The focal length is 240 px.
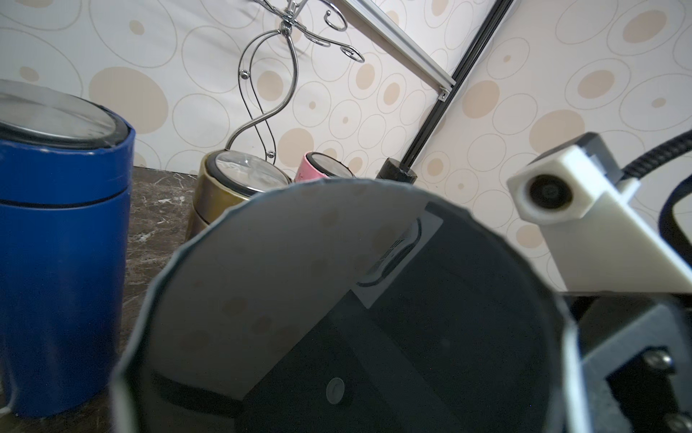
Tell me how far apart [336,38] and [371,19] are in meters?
0.080

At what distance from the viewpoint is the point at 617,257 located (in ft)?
0.391

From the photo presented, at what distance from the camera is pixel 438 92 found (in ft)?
2.552

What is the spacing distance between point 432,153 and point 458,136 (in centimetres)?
9.5

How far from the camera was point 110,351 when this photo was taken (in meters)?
0.195

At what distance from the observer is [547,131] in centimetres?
60.7

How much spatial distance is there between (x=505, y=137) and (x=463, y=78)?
0.225 meters

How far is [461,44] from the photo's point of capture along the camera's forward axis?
0.713m

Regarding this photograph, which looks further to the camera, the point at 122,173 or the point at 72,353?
the point at 72,353

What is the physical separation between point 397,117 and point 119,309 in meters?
0.758

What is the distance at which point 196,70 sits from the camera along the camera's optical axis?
444 mm

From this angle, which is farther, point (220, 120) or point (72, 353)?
point (220, 120)

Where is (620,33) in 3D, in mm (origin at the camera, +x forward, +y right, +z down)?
(519, 599, -369)

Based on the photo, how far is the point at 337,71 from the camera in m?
0.580

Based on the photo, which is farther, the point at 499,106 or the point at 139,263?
the point at 499,106

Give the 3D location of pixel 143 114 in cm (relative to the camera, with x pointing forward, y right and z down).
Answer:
(44.0, -36.5, -17.4)

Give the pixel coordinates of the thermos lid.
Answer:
[355, 318]

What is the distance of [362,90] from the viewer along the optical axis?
0.644m
